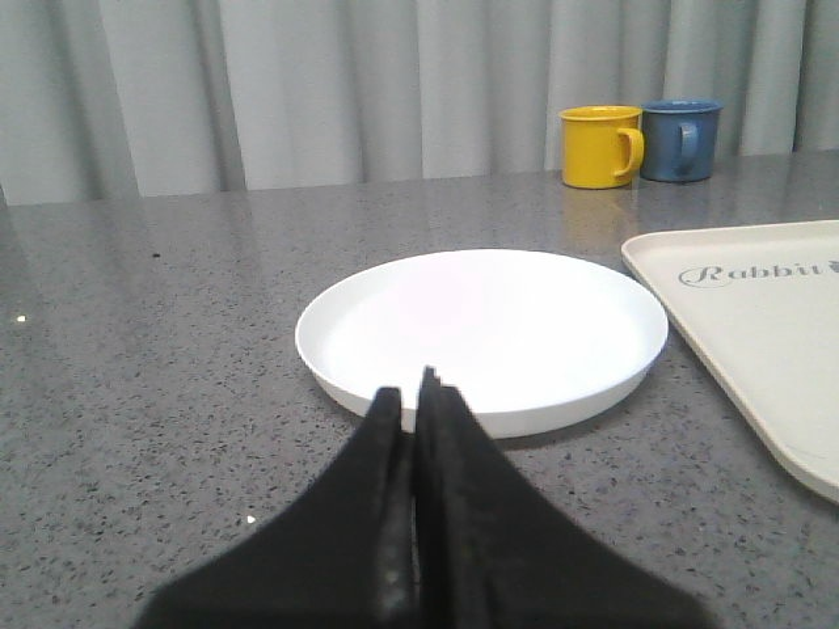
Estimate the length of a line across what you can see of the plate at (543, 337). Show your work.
True size ≈ 17.0 cm
Opposite edges: (296, 343), (662, 343)
Apparent size = 662 − 296 = 366 px
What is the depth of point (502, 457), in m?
0.087
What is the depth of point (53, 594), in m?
0.204
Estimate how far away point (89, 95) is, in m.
0.692
